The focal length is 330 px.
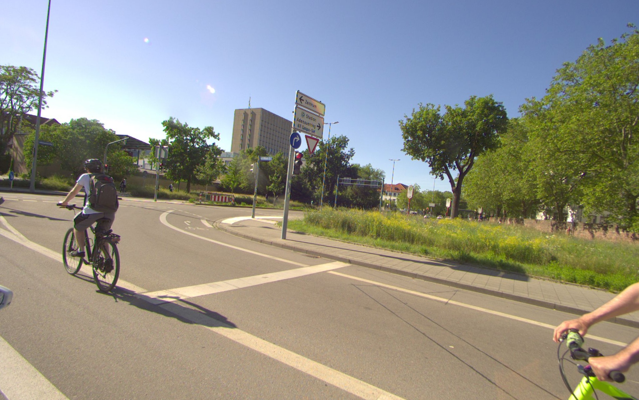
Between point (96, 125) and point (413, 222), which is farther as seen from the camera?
point (96, 125)

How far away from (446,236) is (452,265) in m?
2.83

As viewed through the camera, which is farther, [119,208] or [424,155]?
[424,155]

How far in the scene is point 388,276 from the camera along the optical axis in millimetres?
8378

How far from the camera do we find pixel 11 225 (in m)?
8.64

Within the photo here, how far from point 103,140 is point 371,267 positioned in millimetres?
40867

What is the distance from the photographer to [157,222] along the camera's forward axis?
1346cm

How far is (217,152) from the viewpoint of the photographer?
176ft

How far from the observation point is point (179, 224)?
1379 centimetres

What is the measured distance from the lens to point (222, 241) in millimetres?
10872

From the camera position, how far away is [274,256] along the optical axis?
360 inches

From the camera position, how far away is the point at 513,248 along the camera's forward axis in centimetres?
1161

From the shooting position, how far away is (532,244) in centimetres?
1184

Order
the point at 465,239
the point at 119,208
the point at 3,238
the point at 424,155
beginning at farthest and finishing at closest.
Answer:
the point at 424,155, the point at 465,239, the point at 3,238, the point at 119,208

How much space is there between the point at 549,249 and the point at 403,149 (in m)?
16.2

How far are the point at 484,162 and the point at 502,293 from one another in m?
44.5

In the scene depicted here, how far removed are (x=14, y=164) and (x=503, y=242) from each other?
208 ft

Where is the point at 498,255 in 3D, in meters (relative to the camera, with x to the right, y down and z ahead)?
(6.26, 1.58, 11.56)

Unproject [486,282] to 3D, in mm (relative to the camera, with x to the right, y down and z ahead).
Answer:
(4303, 1843, 8546)

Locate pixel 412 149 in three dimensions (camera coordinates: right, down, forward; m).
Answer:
(7.25, -4.56, 26.13)

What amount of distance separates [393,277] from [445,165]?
1983 centimetres

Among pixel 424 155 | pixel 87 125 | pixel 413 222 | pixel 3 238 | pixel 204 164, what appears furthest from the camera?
pixel 204 164

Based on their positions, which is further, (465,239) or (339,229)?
(339,229)
